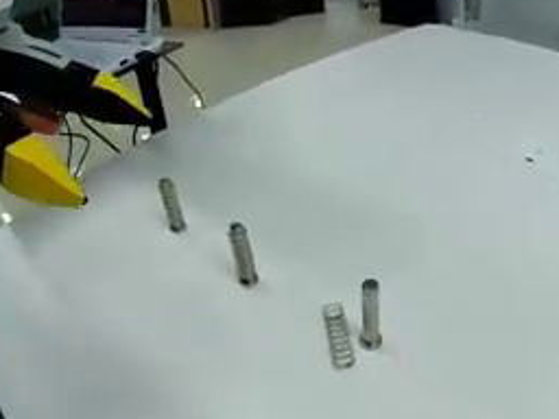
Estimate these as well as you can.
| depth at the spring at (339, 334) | 32.7 cm. |
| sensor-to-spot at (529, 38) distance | 108.5 cm. |
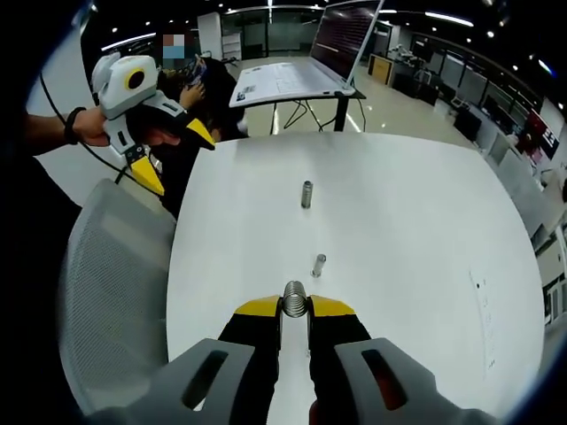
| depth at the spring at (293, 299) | 11.5 cm. |
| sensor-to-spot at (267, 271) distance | 26.4 cm. |
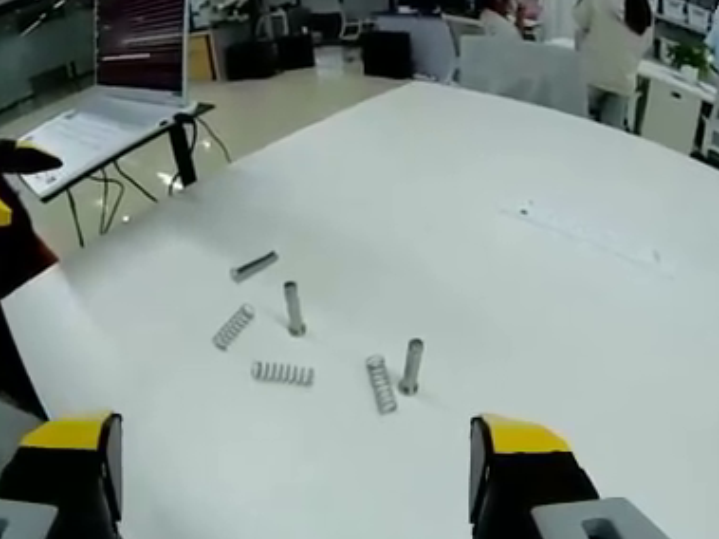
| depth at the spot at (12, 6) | 293.6 cm. |
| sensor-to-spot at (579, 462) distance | 26.0 cm. |
